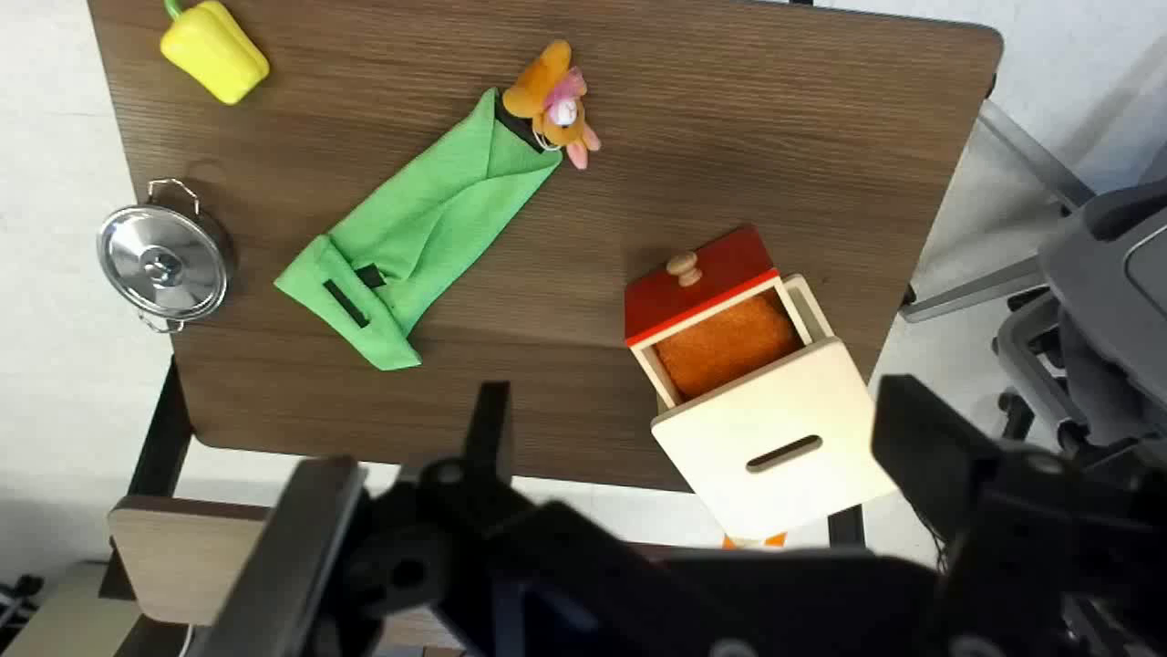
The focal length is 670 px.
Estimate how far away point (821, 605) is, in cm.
8.4
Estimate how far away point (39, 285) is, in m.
1.35
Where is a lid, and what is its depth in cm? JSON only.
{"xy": [160, 256], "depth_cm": 52.1}
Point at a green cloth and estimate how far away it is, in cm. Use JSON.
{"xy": [427, 222], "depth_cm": 51.6}
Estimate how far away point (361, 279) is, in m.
0.54
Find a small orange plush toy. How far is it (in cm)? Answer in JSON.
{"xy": [549, 89], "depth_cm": 44.5}
